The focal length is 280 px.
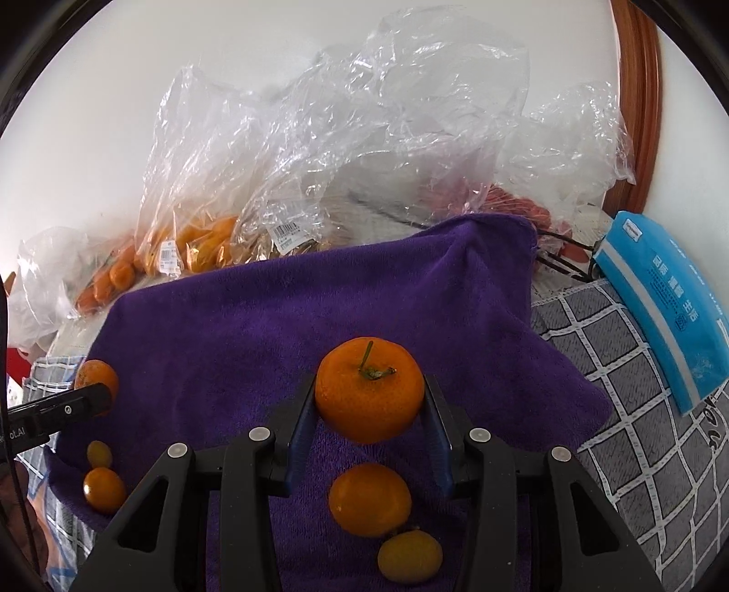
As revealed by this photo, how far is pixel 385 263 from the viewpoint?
0.631 feet

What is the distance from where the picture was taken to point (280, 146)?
20.7cm

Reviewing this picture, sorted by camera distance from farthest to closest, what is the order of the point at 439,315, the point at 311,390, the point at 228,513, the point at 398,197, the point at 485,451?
the point at 398,197 → the point at 439,315 → the point at 311,390 → the point at 485,451 → the point at 228,513

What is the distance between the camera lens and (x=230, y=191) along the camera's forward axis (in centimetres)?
24.4

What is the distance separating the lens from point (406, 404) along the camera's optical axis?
96 mm

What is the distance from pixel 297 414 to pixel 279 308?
0.411 feet

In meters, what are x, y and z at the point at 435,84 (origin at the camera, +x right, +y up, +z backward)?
(0.040, 0.139, -0.128)

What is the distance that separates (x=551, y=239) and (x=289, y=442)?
9.85 inches

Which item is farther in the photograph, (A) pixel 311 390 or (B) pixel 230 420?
(B) pixel 230 420

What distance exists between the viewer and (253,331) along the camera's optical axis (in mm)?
189

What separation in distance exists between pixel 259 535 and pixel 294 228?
21.2 cm

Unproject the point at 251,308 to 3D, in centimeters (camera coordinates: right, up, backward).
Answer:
(-9.0, 0.2, -20.1)

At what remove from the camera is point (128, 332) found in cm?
18.5

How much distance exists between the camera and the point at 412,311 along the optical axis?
18.3 centimetres

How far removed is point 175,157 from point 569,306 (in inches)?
15.20

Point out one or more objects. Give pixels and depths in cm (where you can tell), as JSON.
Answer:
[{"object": "small yellow fruit", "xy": [410, 556]}, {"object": "blue tissue pack", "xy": [670, 310]}, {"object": "checked cloth", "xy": [638, 410]}, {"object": "round orange fruit", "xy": [370, 499], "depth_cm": 8.9}, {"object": "stemmed mandarin", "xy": [369, 390], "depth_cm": 9.6}]

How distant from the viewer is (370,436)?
9.6cm

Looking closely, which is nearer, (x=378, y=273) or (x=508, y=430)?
(x=508, y=430)
